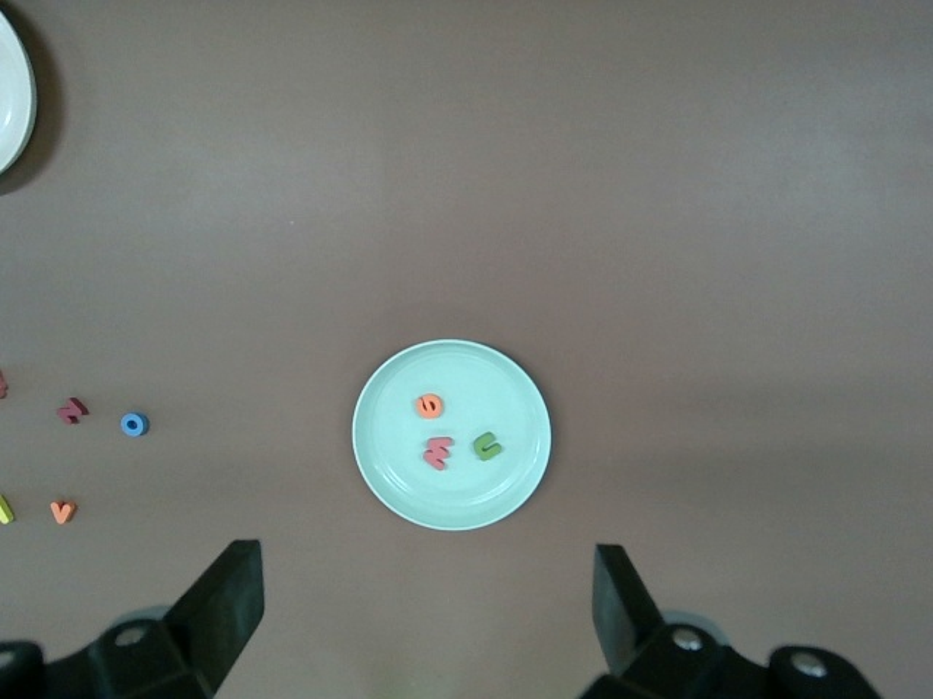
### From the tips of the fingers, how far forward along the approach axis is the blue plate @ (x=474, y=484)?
~41.3 centimeters.

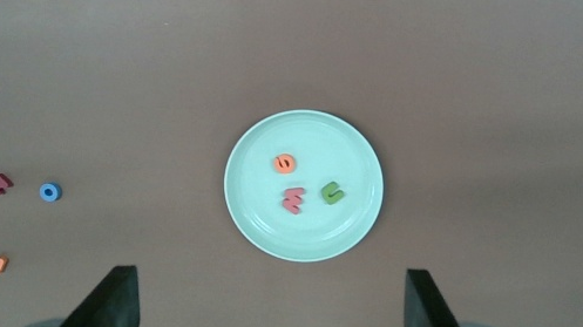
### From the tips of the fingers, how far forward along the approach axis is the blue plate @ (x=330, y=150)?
~41.0 centimeters.

